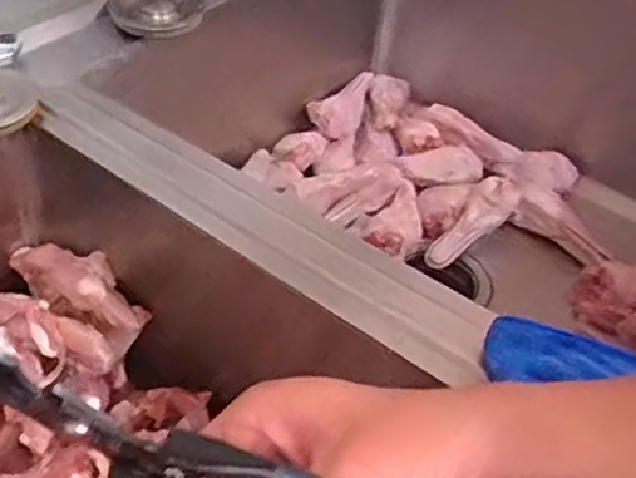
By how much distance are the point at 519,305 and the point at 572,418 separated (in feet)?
1.763

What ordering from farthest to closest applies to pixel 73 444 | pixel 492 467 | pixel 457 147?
pixel 457 147 → pixel 73 444 → pixel 492 467

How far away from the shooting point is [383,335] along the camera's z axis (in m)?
0.427

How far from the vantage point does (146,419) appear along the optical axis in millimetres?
547

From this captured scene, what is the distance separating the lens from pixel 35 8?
0.678 m

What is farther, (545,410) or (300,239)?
(300,239)

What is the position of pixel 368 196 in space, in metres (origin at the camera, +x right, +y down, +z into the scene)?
(0.054, -0.049, 0.868)

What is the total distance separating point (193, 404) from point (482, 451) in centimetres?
29.6

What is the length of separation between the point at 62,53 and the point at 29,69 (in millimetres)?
31

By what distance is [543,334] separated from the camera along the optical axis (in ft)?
1.381

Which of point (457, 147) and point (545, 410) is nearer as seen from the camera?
point (545, 410)

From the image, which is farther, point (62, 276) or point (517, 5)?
point (517, 5)

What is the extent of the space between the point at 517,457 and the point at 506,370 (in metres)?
0.096

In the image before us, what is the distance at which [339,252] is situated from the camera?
0.472 m

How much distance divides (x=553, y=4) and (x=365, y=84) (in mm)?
245

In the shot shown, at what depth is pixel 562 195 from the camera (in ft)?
3.055

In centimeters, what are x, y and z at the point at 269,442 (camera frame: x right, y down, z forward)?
(-2.0, 7.8, 29.4)

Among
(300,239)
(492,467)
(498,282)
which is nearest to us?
(492,467)

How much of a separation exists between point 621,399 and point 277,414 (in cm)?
14.6

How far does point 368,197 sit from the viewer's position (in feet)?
2.849

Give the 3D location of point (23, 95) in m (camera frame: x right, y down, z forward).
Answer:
(-0.225, -0.109, 0.549)

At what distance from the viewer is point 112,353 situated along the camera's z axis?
1.734ft

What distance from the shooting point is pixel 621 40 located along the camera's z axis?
90.5 cm
